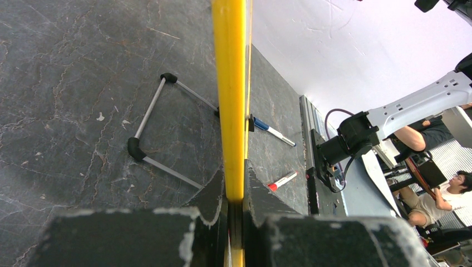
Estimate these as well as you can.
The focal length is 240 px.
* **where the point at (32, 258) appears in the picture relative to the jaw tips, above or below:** below
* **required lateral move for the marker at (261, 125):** right
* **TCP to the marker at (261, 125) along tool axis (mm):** 235
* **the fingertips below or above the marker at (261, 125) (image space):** below
